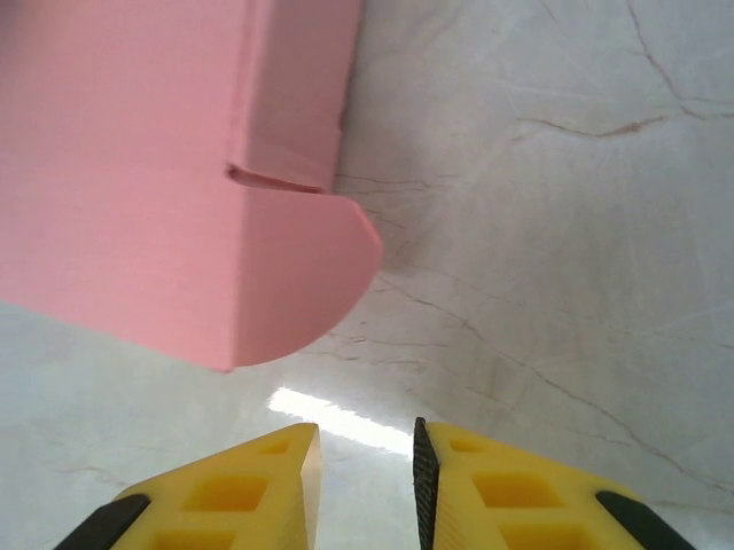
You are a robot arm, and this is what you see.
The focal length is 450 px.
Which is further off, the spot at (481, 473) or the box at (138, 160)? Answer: The box at (138, 160).
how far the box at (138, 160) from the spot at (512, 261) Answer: 88 millimeters.
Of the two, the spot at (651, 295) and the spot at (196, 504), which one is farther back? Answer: The spot at (651, 295).
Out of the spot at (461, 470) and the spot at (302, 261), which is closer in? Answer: The spot at (461, 470).
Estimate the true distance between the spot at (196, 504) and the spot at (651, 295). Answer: 98 millimeters.
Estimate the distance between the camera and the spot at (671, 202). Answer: 95 millimeters.
